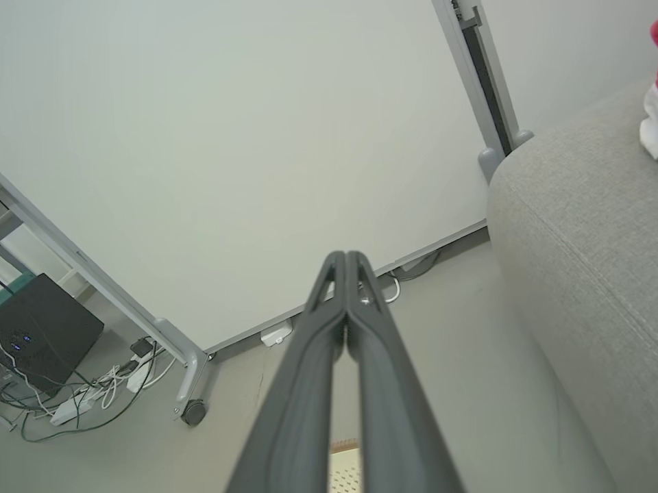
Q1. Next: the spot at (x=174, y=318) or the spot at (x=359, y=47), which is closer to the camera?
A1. spot at (x=359, y=47)

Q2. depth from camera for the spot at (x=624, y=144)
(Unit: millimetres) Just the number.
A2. 295

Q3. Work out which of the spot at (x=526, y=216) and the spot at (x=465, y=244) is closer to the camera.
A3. spot at (x=526, y=216)

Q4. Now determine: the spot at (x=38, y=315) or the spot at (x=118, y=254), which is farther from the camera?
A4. spot at (x=38, y=315)

